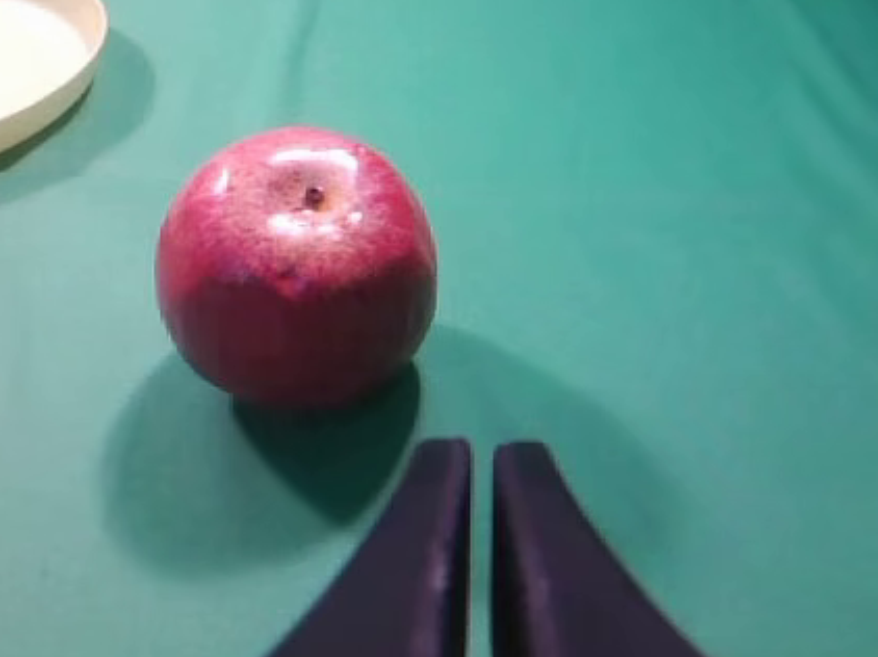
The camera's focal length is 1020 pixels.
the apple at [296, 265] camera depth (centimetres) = 26.4
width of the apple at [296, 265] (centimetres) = 7.6
